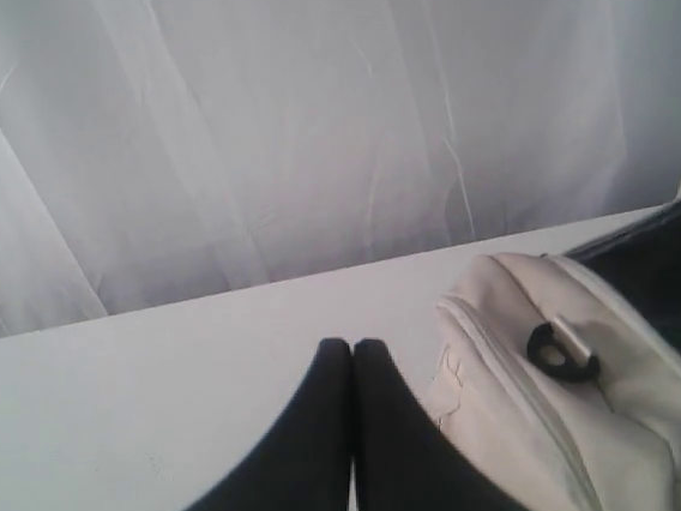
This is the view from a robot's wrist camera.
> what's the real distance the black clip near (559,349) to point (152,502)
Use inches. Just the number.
15.4
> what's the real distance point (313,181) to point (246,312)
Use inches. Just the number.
7.6
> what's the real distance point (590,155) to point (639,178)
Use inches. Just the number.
3.1
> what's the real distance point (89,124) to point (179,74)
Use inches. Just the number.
5.5
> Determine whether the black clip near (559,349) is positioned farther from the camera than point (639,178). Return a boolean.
False
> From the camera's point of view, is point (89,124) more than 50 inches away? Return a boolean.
False
